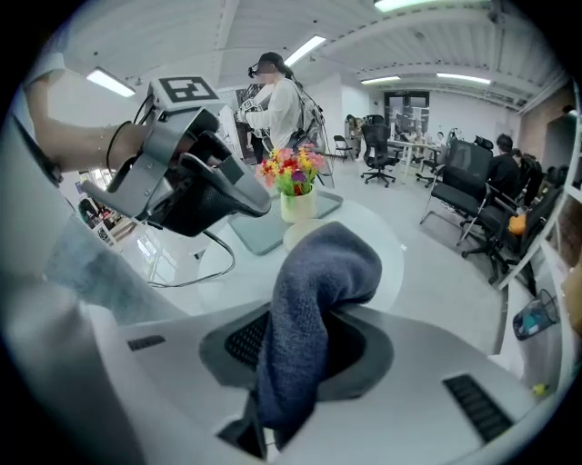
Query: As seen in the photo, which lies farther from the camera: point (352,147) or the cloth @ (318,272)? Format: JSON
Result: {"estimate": "point (352,147)"}
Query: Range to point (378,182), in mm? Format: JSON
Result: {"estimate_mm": 2159}
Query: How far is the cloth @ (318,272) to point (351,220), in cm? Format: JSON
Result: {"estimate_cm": 31.5}
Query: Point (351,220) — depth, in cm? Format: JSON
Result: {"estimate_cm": 35.6}
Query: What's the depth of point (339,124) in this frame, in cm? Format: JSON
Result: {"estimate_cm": 325.6}
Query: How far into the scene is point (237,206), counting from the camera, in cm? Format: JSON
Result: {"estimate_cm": 14.6}
